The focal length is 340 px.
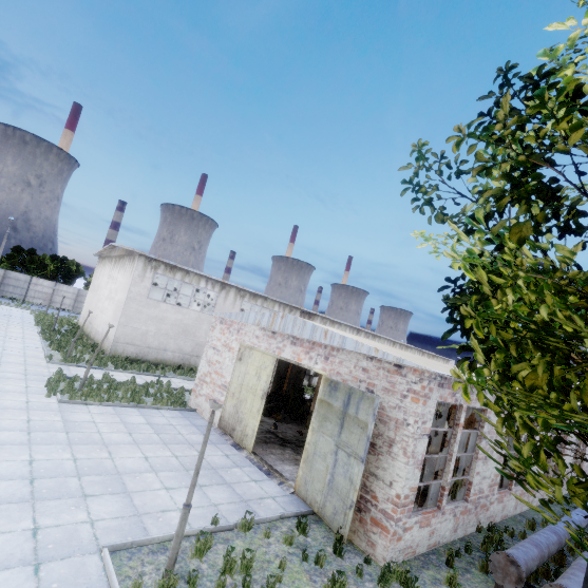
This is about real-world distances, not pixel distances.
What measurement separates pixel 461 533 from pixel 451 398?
5.18 m

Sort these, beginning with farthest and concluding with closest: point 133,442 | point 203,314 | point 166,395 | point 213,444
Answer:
point 203,314 → point 166,395 → point 213,444 → point 133,442

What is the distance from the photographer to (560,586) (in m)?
6.82

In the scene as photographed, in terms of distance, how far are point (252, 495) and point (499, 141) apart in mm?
10565

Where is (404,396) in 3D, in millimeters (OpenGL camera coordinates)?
(2980, -2790, -8990)

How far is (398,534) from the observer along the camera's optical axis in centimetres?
833

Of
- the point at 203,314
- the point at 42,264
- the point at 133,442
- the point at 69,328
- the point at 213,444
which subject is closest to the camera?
the point at 133,442

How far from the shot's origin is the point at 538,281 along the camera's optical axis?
3.43m

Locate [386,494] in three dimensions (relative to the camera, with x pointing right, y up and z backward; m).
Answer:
(2.41, -5.24, -8.56)

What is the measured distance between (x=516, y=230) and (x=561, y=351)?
3.35 feet

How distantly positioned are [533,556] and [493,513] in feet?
16.5

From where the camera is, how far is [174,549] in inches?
241

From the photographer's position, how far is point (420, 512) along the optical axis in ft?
30.2

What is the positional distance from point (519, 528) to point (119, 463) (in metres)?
14.9

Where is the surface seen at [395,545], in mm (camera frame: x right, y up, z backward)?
(2561, -6388, -8277)

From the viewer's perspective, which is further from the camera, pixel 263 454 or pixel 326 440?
pixel 263 454

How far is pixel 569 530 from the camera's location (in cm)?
241

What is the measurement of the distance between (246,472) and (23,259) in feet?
178

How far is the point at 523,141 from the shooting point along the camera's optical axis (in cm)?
484

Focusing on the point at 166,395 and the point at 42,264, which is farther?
the point at 42,264

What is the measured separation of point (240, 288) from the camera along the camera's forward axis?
99.9 ft

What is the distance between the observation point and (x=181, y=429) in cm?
1395

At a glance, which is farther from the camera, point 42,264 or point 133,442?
point 42,264
